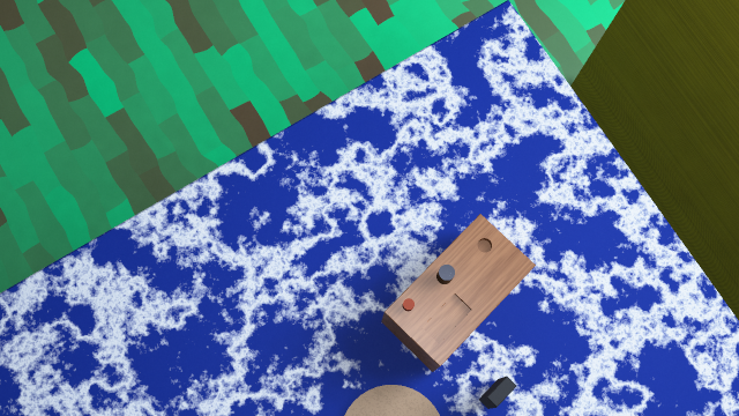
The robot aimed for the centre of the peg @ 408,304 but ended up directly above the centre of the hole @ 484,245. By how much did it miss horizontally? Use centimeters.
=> ~9.1 cm.
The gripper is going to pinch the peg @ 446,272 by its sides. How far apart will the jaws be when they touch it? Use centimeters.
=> ~1.5 cm.
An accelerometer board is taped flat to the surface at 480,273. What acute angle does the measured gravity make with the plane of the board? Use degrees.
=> ~90°.
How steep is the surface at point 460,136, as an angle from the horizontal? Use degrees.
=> ~0°.
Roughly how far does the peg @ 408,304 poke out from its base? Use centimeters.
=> ~1.0 cm.
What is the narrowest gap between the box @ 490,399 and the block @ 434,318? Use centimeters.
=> ~5.0 cm.
